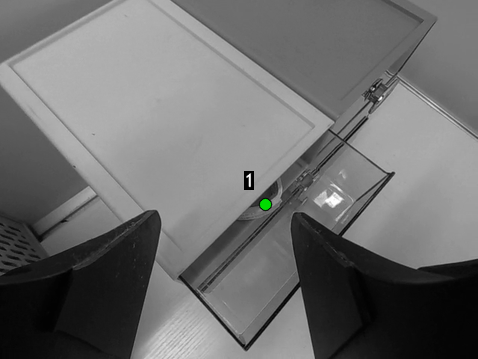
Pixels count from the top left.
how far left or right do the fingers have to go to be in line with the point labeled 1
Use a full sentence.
The left/right gap between the gripper fingers and the point labeled 1 measures 1.2 inches right.
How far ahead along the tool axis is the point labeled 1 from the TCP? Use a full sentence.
Moving straight along its axis, the tool tip reaches the level of the point labeled 1 after 2.5 inches.
